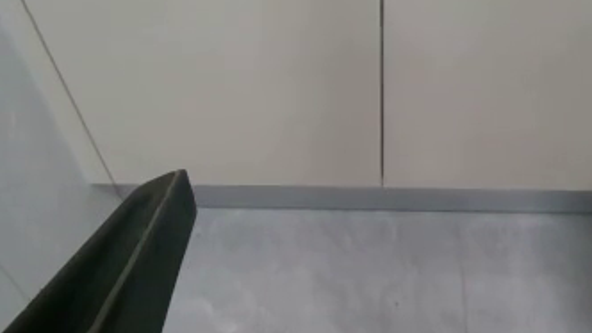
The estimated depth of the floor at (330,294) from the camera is 0.901 meters.
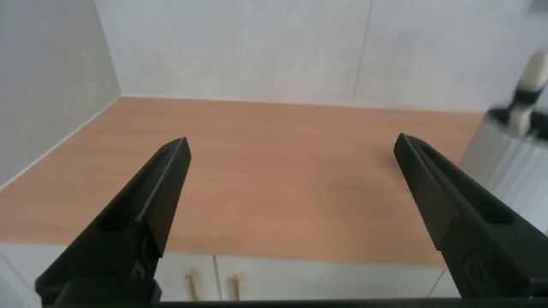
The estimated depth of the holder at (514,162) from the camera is 0.396 meters.
